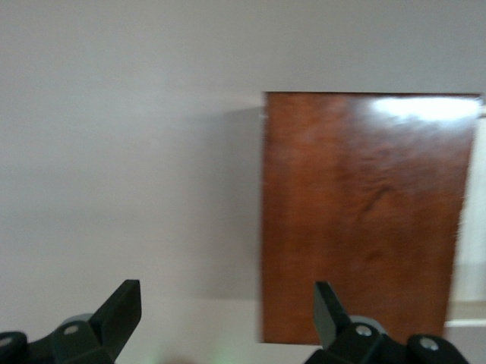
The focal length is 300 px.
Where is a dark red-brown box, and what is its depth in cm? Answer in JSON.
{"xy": [361, 213], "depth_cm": 37.5}
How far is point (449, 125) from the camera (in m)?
0.35
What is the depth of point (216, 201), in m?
0.60
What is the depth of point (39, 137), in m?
0.60
